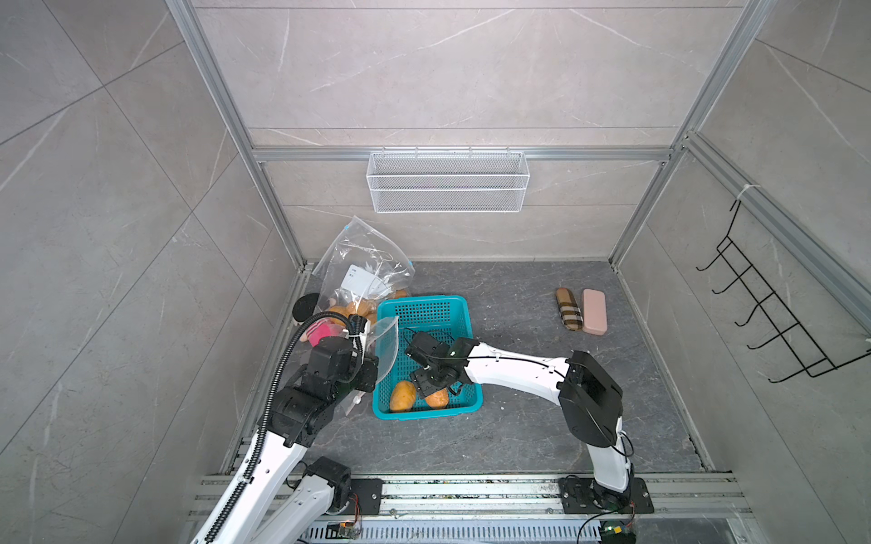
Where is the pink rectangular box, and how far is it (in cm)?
(594, 322), 103.1 cm
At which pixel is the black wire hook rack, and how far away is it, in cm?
(813, 362), 59.7 cm
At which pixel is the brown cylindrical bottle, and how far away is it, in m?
(571, 313), 1.048 m
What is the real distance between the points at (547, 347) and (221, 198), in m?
0.98
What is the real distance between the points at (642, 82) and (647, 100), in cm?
5.6
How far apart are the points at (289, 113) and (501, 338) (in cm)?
86.3
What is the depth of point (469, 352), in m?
0.62
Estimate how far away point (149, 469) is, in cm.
63.8
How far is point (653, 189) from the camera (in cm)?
102.1
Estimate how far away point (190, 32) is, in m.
0.71
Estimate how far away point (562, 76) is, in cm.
80.0
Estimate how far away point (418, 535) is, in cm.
71.0
